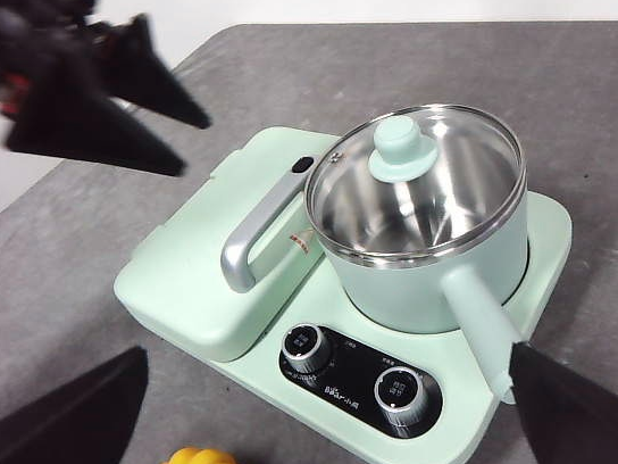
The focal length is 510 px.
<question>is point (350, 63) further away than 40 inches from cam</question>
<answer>no</answer>
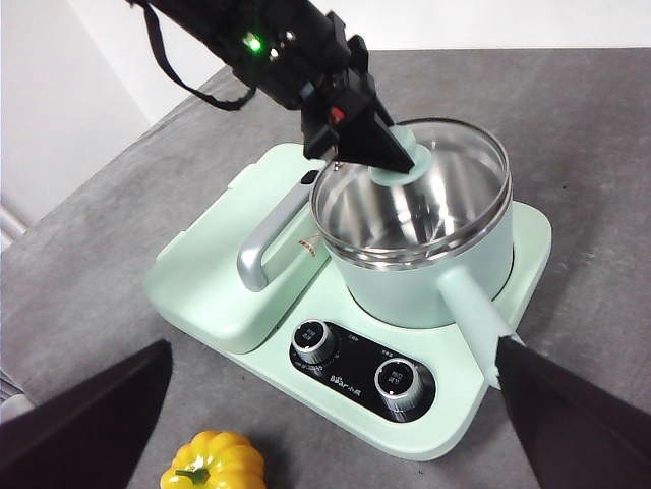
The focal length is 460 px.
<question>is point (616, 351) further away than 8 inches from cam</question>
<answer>yes</answer>
